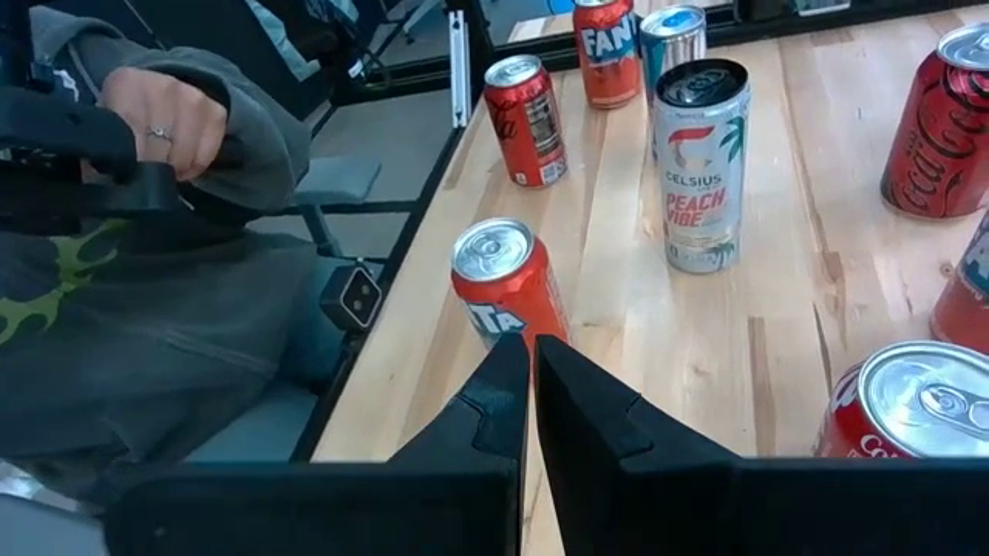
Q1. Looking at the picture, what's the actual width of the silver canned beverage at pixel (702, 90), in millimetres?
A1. That'd be about 54 millimetres.

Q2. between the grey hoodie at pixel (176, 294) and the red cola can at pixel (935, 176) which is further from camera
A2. The grey hoodie is more distant.

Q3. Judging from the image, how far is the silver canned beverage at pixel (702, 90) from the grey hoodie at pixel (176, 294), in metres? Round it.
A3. roughly 0.52 metres

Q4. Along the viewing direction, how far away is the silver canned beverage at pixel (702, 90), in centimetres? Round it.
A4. The camera is 31 centimetres from the silver canned beverage at pixel (702, 90).

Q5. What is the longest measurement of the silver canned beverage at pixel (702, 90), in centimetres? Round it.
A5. I'd put the silver canned beverage at pixel (702, 90) at 16 centimetres.

